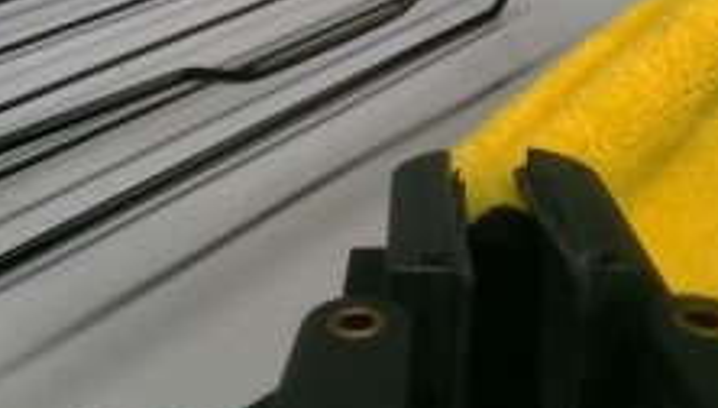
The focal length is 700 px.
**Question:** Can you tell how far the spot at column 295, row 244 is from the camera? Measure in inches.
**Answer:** 7.7

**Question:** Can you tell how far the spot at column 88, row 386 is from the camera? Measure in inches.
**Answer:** 6.6

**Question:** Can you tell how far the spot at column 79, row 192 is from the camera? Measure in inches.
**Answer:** 7.8

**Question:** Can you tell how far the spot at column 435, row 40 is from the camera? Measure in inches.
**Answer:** 9.7

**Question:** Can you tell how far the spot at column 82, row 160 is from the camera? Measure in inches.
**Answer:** 8.0

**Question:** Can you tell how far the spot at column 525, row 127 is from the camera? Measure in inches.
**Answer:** 4.3

